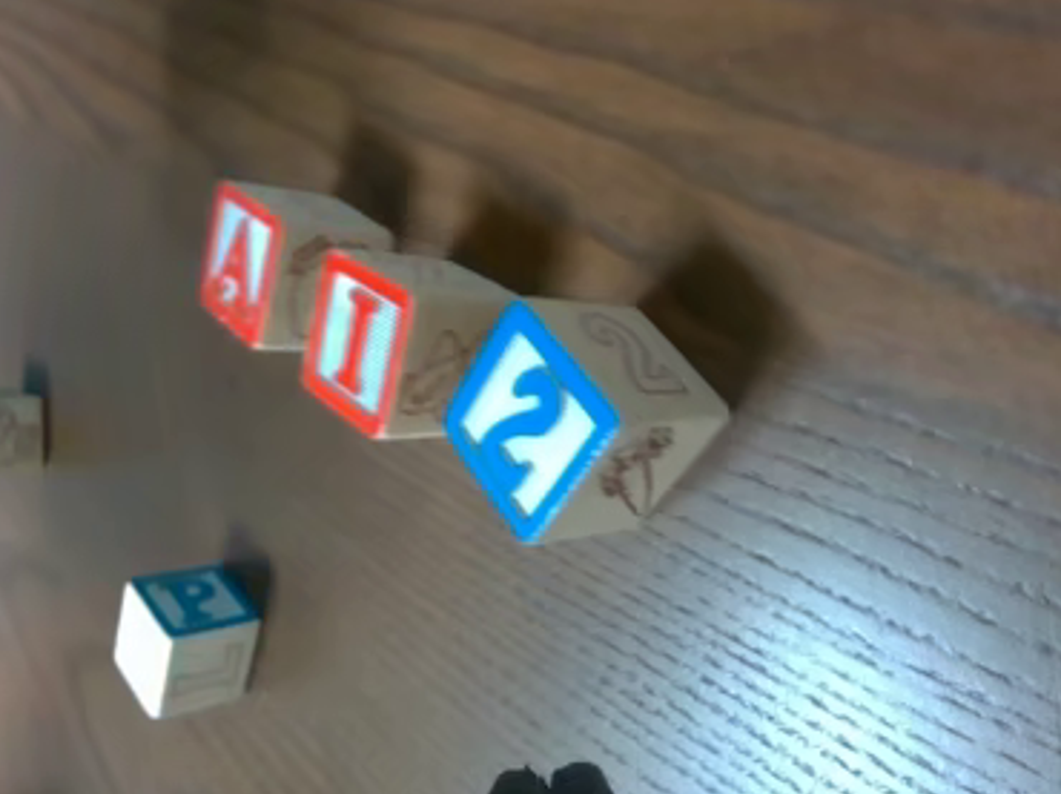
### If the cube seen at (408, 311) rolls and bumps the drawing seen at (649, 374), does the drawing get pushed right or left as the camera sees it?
right

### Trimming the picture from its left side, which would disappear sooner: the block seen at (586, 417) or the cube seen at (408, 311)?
the cube

